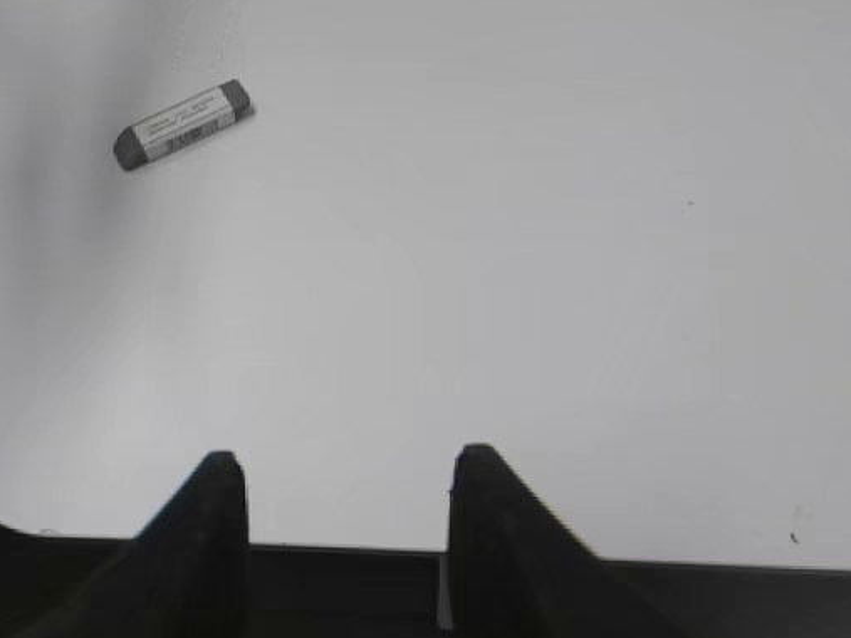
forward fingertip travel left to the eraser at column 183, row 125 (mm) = 278
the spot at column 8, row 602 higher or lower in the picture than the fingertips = lower
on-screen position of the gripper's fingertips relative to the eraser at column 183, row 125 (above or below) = below
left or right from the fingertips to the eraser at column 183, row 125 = left
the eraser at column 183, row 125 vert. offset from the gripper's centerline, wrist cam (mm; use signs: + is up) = 7
